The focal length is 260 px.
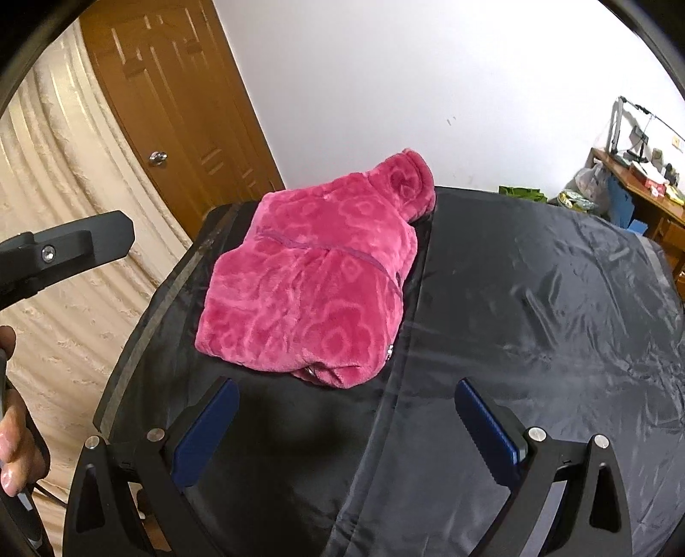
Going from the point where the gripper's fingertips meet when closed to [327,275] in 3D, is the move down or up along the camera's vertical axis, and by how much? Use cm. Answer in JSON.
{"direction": "up", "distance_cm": 6.2}

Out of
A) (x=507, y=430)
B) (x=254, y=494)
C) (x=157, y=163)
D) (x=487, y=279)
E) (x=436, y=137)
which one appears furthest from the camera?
(x=436, y=137)

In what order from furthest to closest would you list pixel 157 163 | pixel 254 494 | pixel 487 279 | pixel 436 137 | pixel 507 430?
1. pixel 436 137
2. pixel 157 163
3. pixel 487 279
4. pixel 254 494
5. pixel 507 430

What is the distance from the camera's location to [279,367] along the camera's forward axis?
293 millimetres

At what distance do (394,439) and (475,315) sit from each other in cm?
18.3

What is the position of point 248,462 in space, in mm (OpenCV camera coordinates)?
(-118, 204, 264)

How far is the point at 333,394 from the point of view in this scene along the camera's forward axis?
30.1 centimetres

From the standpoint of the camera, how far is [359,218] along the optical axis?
0.36 meters

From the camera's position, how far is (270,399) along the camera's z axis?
0.31 metres

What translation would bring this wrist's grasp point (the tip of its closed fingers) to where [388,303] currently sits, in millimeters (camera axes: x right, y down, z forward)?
(49, -29, 172)

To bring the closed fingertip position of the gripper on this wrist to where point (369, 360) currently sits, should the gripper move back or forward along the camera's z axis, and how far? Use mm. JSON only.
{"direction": "forward", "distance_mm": 137}

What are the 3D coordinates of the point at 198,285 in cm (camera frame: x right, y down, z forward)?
(-29.8, -2.3, 47.8)

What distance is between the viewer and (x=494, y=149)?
1237 mm

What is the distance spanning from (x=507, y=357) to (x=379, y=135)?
4.983 feet

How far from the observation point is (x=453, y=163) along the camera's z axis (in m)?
1.40

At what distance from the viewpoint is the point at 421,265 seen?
38.2 centimetres

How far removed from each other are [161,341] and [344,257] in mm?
396

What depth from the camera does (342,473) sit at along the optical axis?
24.0 centimetres

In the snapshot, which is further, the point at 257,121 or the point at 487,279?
the point at 257,121

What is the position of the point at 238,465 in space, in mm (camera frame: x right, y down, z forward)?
(-133, 211, 262)

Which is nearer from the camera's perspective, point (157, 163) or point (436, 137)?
point (157, 163)

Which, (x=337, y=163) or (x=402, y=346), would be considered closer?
(x=402, y=346)

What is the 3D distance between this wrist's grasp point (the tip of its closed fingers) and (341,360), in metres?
0.14

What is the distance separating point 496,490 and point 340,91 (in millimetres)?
1698

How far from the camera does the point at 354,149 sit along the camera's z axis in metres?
1.48

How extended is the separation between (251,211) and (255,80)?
1.29 m

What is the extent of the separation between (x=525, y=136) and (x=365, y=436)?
1748 millimetres
